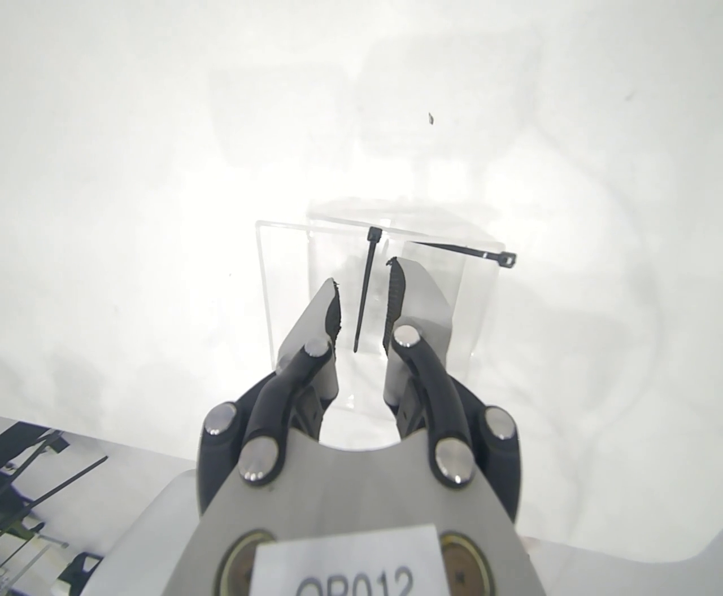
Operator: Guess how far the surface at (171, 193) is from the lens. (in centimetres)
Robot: Depth: 15.0 centimetres.
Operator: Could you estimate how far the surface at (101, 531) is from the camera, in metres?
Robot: Depth: 2.371 metres.
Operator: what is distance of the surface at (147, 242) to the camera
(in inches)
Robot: The camera is 6.6 inches from the surface at (147, 242).
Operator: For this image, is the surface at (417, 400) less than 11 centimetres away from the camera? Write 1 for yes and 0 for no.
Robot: 1
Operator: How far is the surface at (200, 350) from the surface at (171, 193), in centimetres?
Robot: It comes to 11.6 centimetres.
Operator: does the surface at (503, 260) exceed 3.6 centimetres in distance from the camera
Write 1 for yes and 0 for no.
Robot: 1
